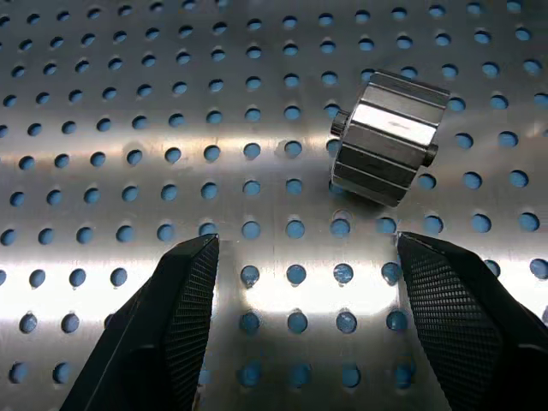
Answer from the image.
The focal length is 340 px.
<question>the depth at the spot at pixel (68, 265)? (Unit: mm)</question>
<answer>about 119 mm</answer>
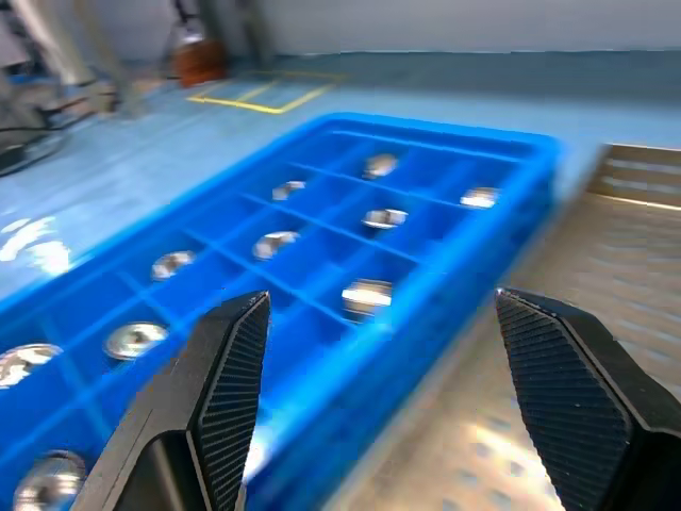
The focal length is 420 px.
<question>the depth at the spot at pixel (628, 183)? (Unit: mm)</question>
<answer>about 276 mm</answer>
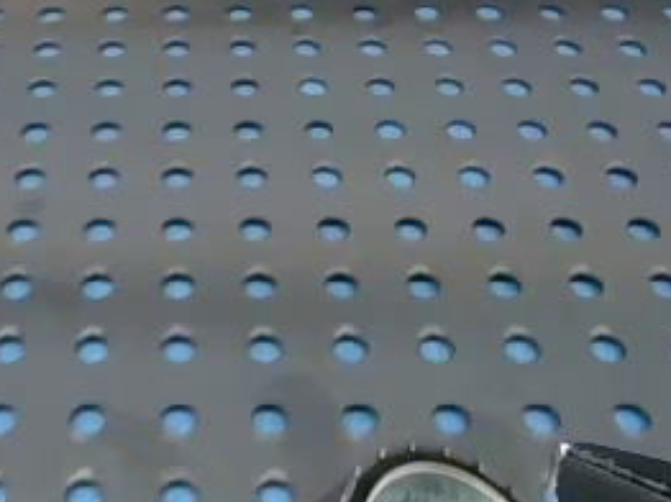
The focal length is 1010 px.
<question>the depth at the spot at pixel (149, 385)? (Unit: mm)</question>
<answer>about 220 mm</answer>
